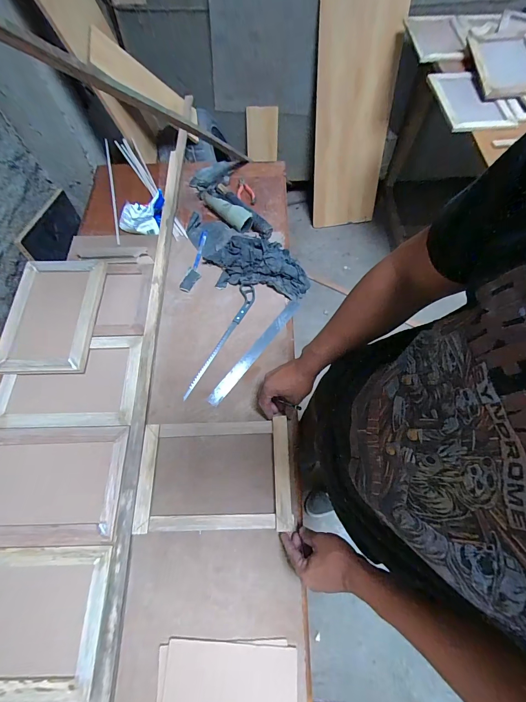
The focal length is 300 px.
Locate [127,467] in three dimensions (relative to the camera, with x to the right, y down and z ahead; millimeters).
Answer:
(-268, 231, 603)

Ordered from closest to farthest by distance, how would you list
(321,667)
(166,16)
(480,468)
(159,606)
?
1. (480,468)
2. (159,606)
3. (321,667)
4. (166,16)

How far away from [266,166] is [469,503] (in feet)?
3.331

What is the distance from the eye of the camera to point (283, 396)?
59.8 centimetres

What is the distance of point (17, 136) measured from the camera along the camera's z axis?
0.989 meters

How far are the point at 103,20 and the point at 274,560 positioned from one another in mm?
1548

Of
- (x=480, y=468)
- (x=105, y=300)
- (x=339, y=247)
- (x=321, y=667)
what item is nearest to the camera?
(x=480, y=468)

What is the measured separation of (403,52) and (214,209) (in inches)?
43.98

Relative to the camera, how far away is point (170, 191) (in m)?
0.850

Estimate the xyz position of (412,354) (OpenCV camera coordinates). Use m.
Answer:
(0.159, 0.004, 0.326)

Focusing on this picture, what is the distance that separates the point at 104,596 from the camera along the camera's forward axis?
51.9 cm

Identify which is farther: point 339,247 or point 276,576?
point 339,247

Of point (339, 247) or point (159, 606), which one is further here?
point (339, 247)

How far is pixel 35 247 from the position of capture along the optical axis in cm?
106.4

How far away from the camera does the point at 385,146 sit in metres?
1.637

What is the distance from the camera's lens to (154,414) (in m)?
0.645

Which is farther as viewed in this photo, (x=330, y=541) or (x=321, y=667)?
(x=321, y=667)

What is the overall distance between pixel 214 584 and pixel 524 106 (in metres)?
1.615

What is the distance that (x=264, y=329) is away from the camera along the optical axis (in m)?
0.750

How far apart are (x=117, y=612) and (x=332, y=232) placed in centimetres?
183.7

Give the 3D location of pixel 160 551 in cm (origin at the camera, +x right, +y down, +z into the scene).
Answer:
(-18.8, 36.6, 55.7)

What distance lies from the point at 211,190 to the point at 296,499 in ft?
2.816

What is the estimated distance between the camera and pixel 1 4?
728 millimetres
